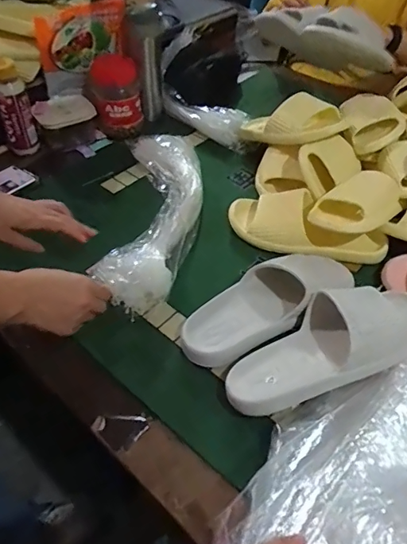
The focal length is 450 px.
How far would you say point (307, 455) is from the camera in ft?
1.572

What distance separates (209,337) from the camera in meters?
0.582

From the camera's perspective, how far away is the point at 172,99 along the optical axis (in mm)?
939

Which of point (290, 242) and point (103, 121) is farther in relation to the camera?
point (103, 121)

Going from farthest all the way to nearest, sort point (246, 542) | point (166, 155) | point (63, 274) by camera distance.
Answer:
point (166, 155), point (63, 274), point (246, 542)

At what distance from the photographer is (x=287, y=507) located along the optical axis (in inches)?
17.99

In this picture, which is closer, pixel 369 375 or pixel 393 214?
pixel 369 375

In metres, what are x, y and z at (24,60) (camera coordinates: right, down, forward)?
(-0.325, -0.384, 0.814)

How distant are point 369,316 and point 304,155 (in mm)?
322

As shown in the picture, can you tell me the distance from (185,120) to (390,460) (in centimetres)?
70.3

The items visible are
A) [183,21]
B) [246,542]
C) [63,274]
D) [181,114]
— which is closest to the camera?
[246,542]

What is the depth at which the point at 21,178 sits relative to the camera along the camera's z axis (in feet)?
2.593

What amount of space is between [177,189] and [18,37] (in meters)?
0.413

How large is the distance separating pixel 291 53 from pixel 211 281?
0.778 metres

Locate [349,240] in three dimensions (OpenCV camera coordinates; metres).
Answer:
(0.225, -0.049, 0.689)

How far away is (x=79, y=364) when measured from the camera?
62.9 centimetres

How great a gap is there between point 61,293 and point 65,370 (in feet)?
0.524

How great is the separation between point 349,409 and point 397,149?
437 millimetres

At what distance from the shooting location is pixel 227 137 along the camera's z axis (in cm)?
89.2

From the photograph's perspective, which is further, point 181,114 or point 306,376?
point 181,114

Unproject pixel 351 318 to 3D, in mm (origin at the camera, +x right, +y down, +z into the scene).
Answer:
(177, 55, 540)

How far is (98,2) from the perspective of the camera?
0.798m

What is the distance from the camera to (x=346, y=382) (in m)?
0.511
